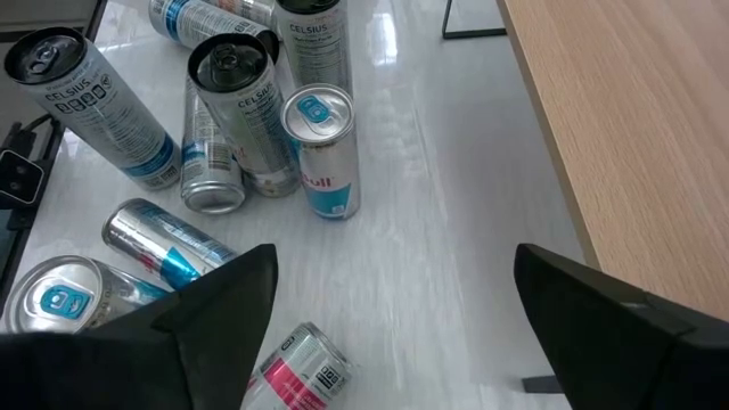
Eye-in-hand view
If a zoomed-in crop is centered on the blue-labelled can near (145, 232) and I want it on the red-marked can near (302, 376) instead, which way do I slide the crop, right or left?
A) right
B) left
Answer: A)
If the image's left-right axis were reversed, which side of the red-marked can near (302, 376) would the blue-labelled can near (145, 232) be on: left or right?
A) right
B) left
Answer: A)
